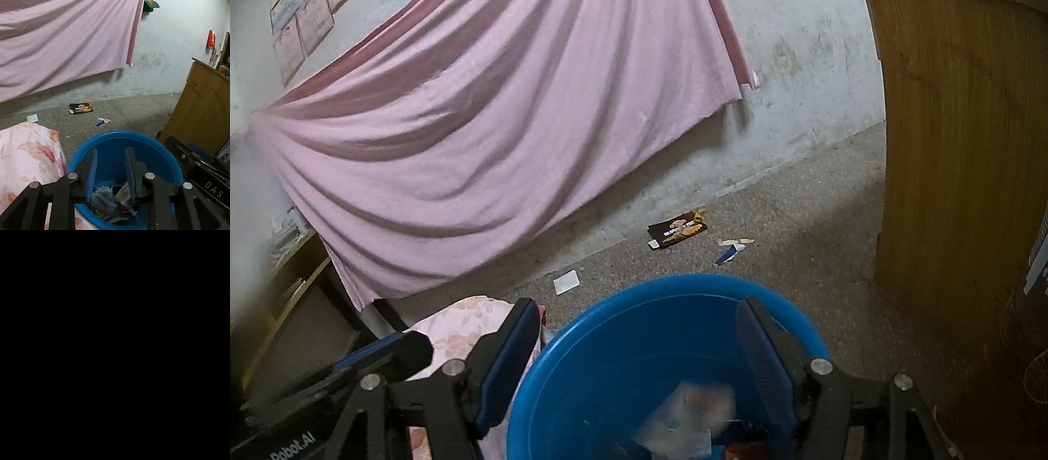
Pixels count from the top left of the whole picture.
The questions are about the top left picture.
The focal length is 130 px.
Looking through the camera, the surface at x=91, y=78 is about 112.6cm away.
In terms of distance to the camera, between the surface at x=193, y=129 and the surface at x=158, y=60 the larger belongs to the surface at x=158, y=60.
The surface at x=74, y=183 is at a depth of 6.9cm.
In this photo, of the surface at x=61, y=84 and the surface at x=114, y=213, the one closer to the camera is the surface at x=114, y=213.
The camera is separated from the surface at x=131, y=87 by 145.7cm.
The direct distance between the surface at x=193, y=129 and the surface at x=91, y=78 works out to 92.2cm.
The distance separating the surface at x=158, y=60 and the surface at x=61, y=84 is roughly 114.7cm.
